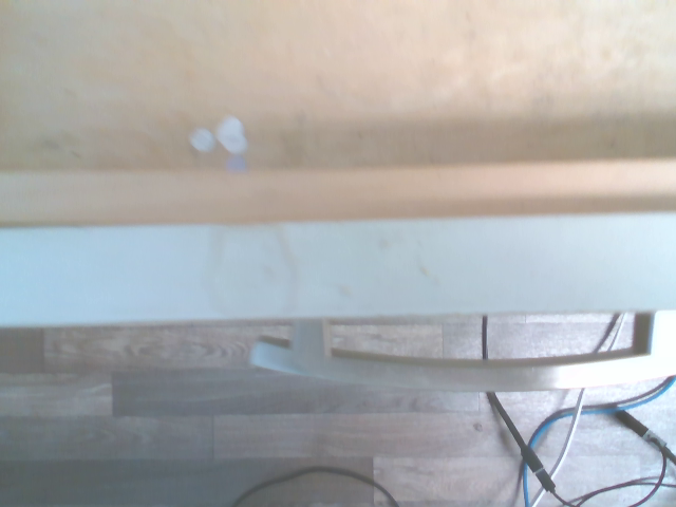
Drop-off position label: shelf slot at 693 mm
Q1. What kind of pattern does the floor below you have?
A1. Wood-look planks

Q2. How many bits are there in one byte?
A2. Eight

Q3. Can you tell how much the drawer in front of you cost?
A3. No, the photo can't show that

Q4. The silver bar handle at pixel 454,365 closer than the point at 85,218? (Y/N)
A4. N

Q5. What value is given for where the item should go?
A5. 693 mm

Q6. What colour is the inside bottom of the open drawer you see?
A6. It is a light tan or beige colour.

